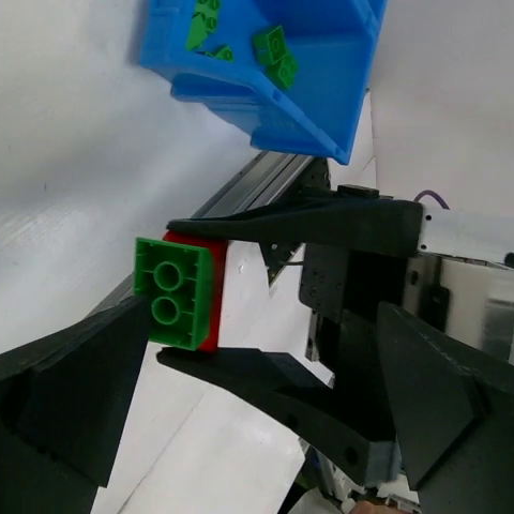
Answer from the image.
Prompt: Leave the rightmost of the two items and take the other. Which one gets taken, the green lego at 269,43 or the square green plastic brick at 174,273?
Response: The square green plastic brick.

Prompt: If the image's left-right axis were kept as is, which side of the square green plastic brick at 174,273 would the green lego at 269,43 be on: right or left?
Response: Right.

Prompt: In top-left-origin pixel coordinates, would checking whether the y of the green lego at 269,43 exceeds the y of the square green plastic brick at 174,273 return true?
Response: No.

